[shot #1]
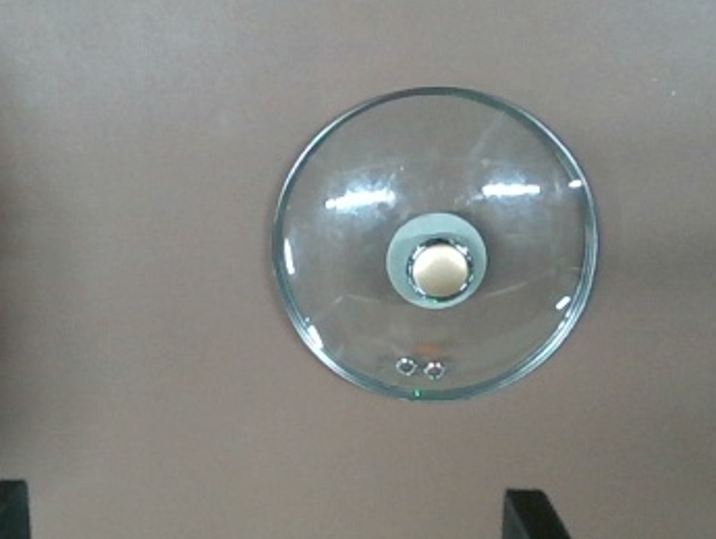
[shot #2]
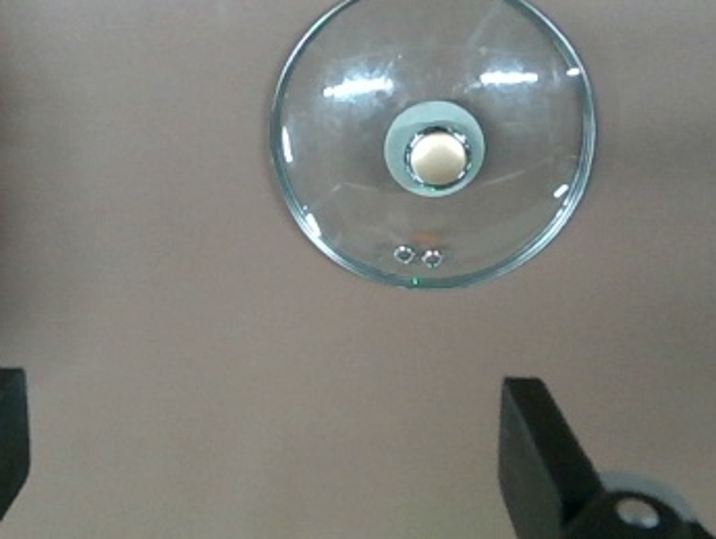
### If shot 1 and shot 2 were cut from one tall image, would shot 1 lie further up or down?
up

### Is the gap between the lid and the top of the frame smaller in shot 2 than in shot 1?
yes

